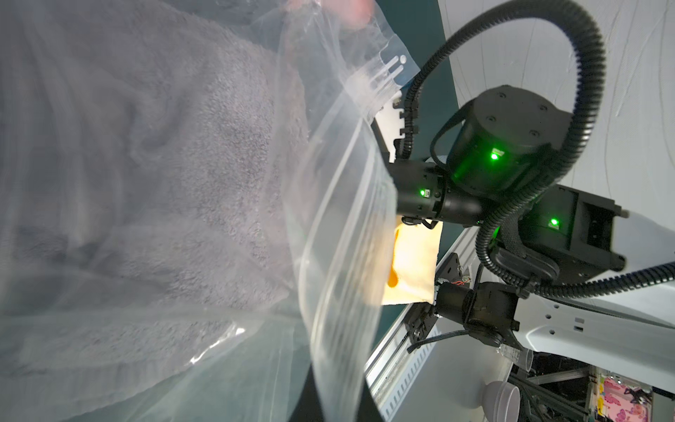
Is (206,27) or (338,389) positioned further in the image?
(206,27)

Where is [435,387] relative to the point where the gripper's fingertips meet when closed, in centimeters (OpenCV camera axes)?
(20.7, 29.8, 39.0)

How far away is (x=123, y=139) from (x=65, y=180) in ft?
0.12

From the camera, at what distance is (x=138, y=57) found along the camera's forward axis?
0.524 feet

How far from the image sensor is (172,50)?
0.560 feet

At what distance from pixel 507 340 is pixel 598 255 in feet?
0.77

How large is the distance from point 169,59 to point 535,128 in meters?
0.26

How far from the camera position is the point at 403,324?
0.41 m

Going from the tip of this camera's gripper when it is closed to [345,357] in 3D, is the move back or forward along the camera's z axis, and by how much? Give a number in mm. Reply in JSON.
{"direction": "back", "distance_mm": 21}

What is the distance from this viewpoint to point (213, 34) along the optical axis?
0.18 meters

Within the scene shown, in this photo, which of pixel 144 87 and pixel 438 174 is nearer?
pixel 144 87

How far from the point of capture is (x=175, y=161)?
0.17 meters

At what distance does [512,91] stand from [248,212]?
0.720 feet

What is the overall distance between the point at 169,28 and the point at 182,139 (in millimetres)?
75

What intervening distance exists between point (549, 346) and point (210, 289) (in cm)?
41.2

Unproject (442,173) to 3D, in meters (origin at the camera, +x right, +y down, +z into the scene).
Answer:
(0.094, -0.027, 0.207)

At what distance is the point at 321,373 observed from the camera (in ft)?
0.22

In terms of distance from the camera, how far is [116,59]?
6.02 inches

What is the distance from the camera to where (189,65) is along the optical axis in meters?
0.17

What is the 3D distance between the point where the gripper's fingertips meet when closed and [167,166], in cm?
16.1

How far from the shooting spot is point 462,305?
41.7cm

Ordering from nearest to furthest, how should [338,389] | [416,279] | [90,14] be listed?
[338,389]
[90,14]
[416,279]

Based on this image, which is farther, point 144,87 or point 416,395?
point 416,395

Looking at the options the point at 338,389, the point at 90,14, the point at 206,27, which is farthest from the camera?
the point at 206,27

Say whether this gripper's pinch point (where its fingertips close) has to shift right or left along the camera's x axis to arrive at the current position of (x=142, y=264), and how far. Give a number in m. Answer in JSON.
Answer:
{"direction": "left", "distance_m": 0.132}

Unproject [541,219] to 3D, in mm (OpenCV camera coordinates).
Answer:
(162, 9, 185)

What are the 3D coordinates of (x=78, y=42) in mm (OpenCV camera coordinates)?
(-155, -93, 142)
